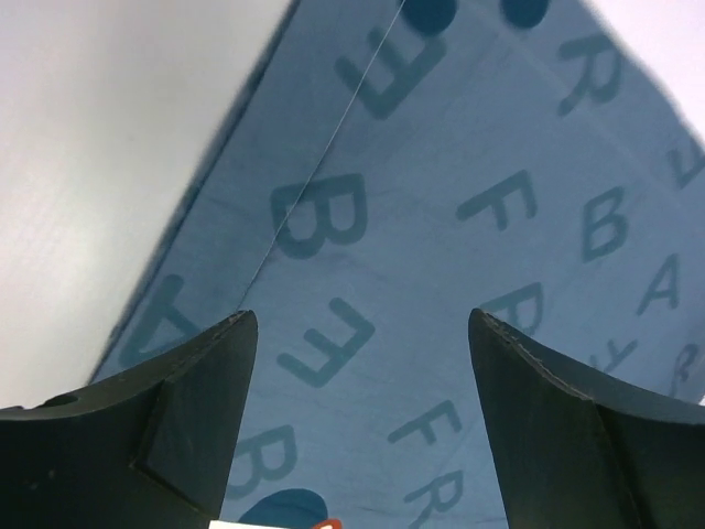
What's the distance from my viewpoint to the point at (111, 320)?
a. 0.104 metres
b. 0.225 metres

b

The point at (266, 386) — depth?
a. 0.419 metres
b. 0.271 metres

b

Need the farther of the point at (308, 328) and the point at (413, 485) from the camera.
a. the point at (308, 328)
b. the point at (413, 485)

b

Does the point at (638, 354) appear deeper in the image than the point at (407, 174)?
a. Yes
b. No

a

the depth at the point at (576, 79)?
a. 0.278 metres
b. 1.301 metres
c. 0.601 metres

a

